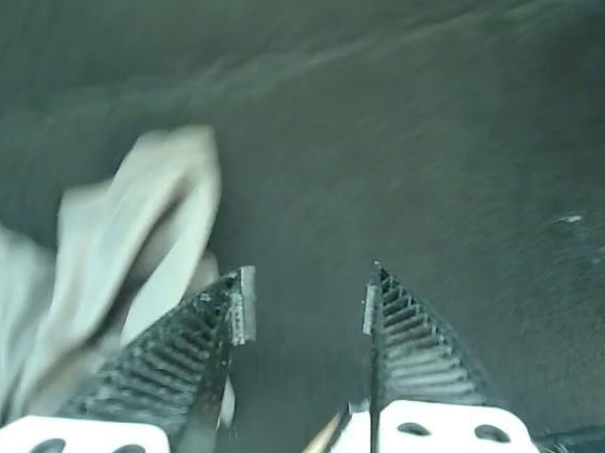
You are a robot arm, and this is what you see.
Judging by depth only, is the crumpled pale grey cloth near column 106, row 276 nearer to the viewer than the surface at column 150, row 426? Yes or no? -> no
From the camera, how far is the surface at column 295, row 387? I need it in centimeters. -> 28.3 cm
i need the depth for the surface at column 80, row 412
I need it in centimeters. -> 8.1 cm
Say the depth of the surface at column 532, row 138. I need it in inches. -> 9.5 in
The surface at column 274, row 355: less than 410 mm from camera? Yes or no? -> yes
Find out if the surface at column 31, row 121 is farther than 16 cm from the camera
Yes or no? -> yes
